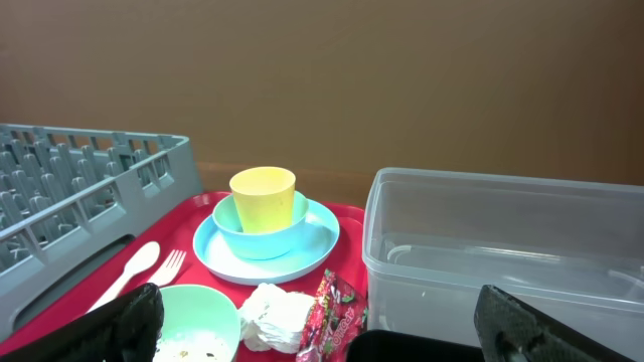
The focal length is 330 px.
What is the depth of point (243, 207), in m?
0.367
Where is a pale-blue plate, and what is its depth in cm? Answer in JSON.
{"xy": [276, 270], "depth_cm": 37.1}
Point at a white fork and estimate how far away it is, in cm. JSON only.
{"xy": [164, 276], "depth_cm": 36.9}
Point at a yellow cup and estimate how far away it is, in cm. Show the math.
Position in the image: (263, 185)
Endpoints: (234, 200), (293, 200)
Span in the image = 293 - 234 = 59 px
Real span ~ 6.5 cm
Depth = focal length * real span / span in the image = 330 * 6.5 / 59 = 36.4 cm
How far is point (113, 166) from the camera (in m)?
0.574
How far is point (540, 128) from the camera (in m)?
0.530
